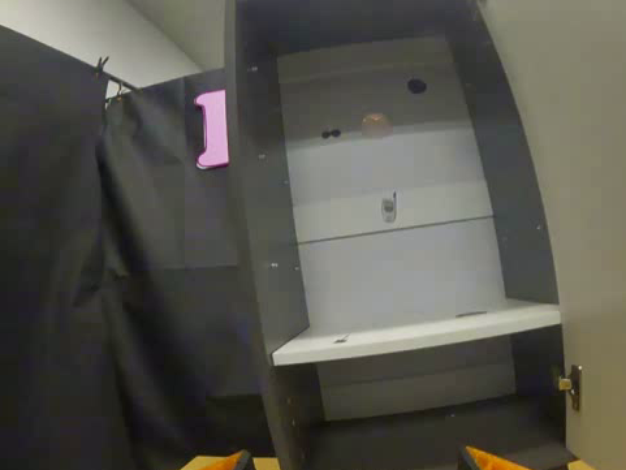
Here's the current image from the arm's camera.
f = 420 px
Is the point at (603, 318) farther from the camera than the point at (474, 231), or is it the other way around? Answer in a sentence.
Between the point at (603, 318) and the point at (474, 231), the object deeper in the scene is the point at (474, 231).
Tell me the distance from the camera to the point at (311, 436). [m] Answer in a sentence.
The estimated depth of the point at (311, 436) from the camera is 0.540 m.
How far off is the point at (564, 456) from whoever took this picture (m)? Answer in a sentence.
From the lens, the point at (564, 456) is about 0.357 m away.
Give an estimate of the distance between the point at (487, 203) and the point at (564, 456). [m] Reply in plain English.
Straight-line distance, the point at (487, 203) to the point at (564, 456): 0.482 m.
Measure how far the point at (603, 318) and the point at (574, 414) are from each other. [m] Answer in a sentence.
A string stretched from the point at (603, 318) to the point at (574, 414) would measure 0.154 m.
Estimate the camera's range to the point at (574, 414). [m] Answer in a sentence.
The point at (574, 414) is at a depth of 0.368 m.
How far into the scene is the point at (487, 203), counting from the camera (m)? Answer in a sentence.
The point at (487, 203) appears at a camera distance of 0.676 m.
